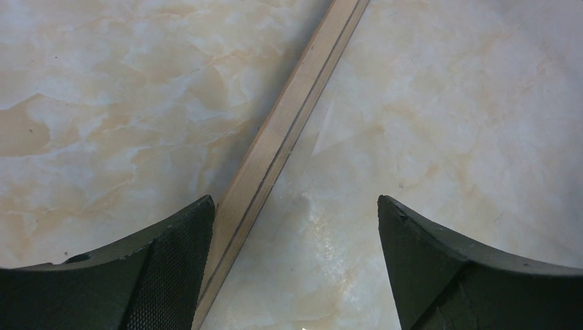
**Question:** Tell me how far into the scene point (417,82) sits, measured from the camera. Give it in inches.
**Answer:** 9.1

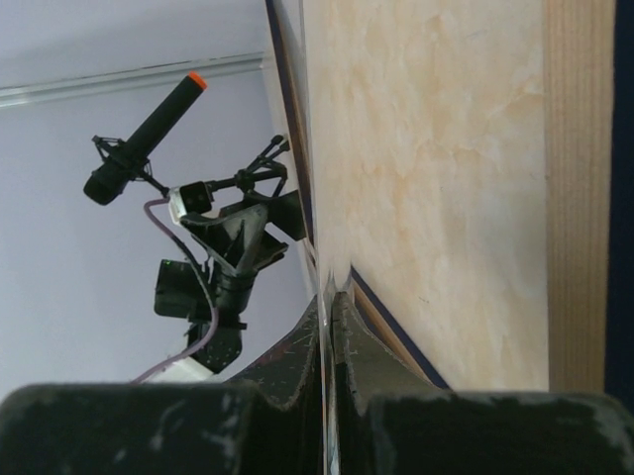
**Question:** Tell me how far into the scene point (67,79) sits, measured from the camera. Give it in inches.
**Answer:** 33.6

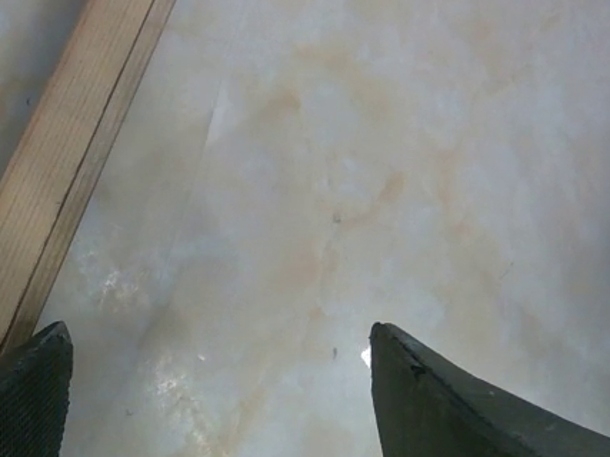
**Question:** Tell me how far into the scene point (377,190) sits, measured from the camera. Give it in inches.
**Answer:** 9.3

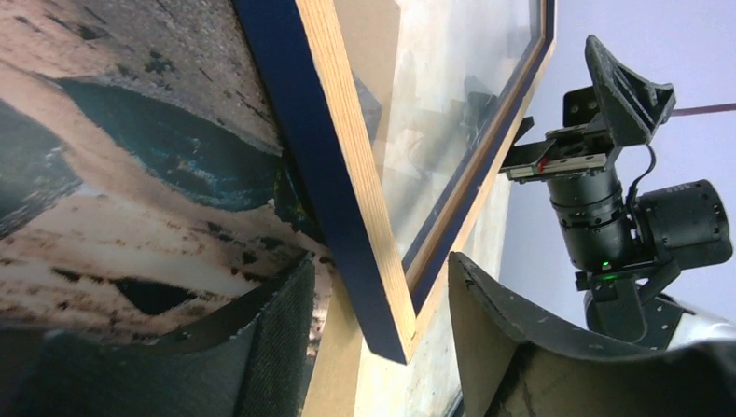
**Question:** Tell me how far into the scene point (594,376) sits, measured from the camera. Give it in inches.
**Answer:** 1.8

